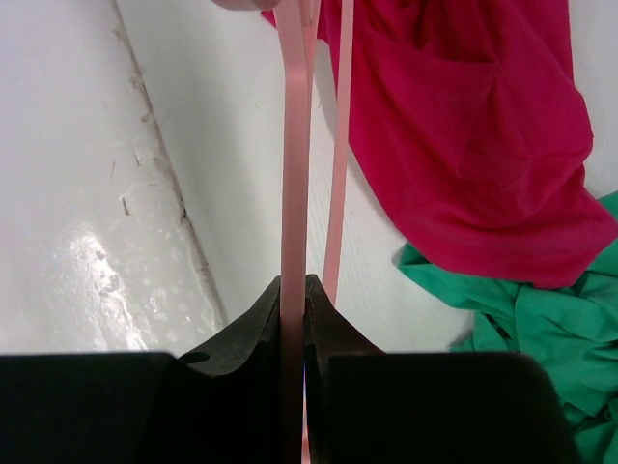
**Give the 3D distance separating the point at (546, 103) and the point at (146, 42). Round it. Write numbers in words.**
thirty-four centimetres

**the camera and the point at (146, 42) less than 20 centimetres apart? (Y/N)**
N

**Give the depth of the point at (517, 202) relative to the camera. Round it. Write numbers in words.**
thirty-one centimetres

**the depth at the point at (222, 39)? Round it. Write numbers in words.**
thirty-three centimetres

**Guess how far the point at (395, 278) is from the lens. Round it. Write numbers in words.**
thirty-seven centimetres

